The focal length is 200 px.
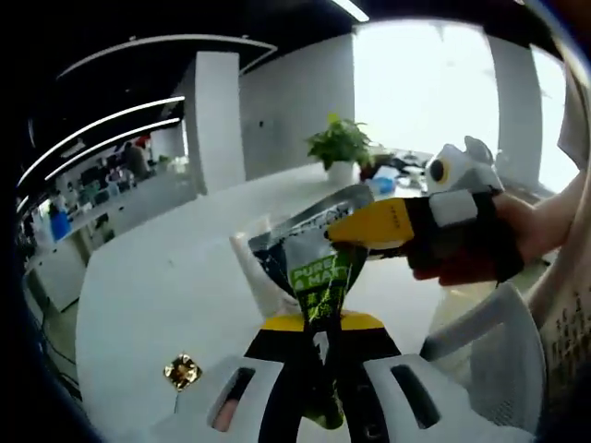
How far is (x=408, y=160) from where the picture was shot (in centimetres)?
125.7

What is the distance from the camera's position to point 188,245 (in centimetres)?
53.3

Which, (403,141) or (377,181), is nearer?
(377,181)

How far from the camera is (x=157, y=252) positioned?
492 millimetres

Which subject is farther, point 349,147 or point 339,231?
point 349,147

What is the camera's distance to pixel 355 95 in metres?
2.031

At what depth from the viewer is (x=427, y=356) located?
0.733ft

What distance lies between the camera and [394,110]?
187.0 cm

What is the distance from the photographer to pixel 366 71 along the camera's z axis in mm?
1809

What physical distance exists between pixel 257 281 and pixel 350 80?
8.717ft

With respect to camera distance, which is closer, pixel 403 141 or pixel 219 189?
pixel 403 141

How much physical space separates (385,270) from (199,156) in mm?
2659

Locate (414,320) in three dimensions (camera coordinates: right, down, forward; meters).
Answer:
(0.174, 0.164, 0.283)

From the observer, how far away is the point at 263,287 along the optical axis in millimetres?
251

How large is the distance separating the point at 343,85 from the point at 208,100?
71.31 inches

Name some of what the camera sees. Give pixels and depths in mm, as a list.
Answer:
- crinkled silver-and-green foil sachet (314, 258): 117 mm

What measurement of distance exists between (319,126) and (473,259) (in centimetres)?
275.3

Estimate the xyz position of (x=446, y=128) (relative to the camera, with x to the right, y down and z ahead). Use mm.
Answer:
(1455, -1088, 1599)
